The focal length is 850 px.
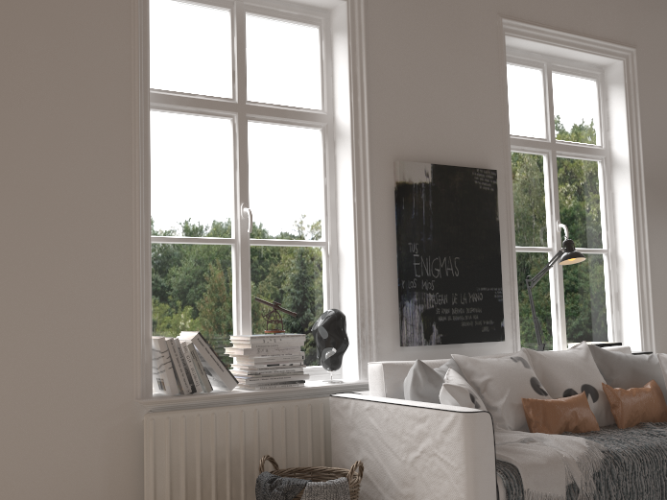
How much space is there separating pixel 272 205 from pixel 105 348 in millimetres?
1135

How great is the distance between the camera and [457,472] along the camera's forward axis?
308 centimetres

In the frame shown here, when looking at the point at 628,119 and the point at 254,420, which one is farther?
the point at 628,119

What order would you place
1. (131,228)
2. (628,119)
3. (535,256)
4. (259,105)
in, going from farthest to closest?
1. (628,119)
2. (535,256)
3. (259,105)
4. (131,228)

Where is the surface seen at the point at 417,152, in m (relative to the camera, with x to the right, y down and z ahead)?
(0.43, -0.50, 4.34)

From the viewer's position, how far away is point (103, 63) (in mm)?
3371

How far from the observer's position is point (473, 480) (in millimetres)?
3047

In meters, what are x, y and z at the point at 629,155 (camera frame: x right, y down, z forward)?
(1.83, -0.59, 5.42)

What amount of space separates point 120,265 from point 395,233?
1.45 m

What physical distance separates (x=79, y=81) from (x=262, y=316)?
129cm

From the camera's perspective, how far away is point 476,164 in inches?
180

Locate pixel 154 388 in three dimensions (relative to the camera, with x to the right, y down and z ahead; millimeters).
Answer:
(-753, 583, 3561)

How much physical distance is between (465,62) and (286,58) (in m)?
1.03

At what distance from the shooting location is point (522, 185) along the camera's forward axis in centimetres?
509

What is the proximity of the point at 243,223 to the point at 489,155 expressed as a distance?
59.2 inches

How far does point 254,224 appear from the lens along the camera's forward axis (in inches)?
157

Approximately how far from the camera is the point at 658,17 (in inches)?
223

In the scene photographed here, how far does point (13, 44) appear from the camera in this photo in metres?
3.16

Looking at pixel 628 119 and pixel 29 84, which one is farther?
pixel 628 119

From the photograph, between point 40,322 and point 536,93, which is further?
point 536,93

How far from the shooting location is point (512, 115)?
5.09m

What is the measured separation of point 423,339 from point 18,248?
2.00 metres

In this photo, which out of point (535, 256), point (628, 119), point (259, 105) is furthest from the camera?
point (628, 119)
